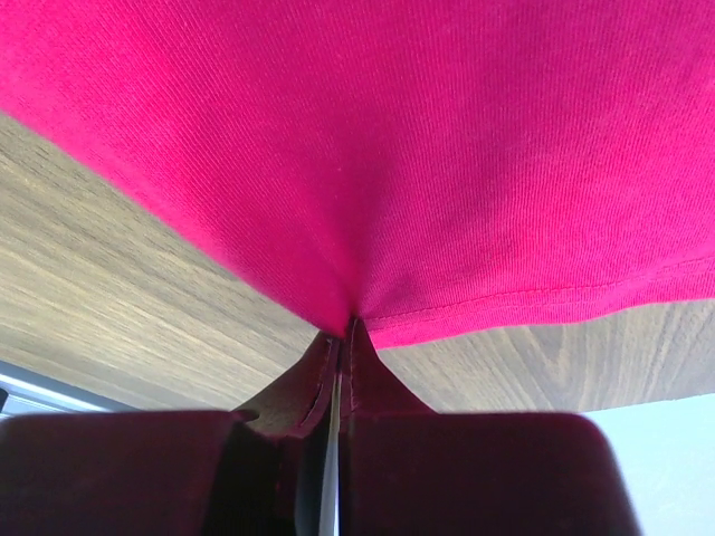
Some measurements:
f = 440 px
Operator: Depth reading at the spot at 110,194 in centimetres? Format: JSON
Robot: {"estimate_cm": 10.0}
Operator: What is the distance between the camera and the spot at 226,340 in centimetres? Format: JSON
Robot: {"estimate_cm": 16.1}
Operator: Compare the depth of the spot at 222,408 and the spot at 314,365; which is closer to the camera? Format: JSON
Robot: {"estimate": "spot at 314,365"}
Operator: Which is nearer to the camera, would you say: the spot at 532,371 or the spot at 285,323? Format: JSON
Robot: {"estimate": "spot at 285,323"}
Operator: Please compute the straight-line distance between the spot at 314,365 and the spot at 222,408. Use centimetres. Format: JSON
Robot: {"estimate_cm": 14.2}
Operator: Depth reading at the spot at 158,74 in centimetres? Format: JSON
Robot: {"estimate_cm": 7.5}
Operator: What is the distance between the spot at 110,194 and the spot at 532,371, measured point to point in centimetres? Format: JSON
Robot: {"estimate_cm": 17.1}
